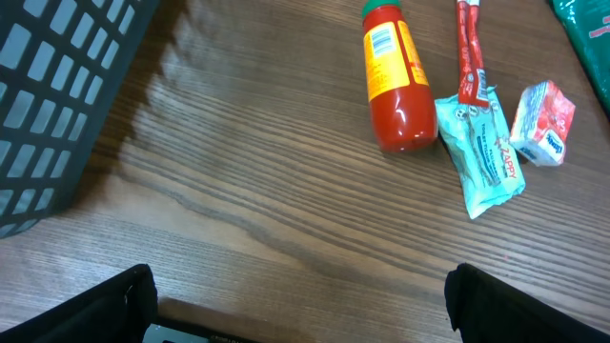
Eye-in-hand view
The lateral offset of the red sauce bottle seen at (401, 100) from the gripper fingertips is 8.9 cm right.
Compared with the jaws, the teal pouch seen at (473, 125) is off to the right.
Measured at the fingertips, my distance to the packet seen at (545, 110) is 33.4 cm.
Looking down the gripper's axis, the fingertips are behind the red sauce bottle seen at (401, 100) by 21.3 cm.
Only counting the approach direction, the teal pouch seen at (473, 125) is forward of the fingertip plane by 23.1 cm.
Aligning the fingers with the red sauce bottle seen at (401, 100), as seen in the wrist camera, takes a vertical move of 0.7 cm up.
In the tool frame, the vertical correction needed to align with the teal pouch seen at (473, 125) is 2.2 cm down.
